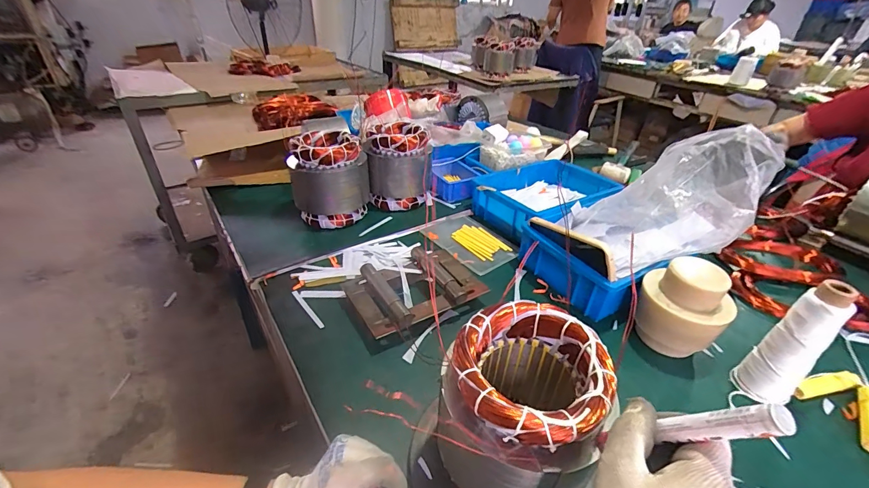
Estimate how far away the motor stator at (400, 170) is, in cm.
85.1
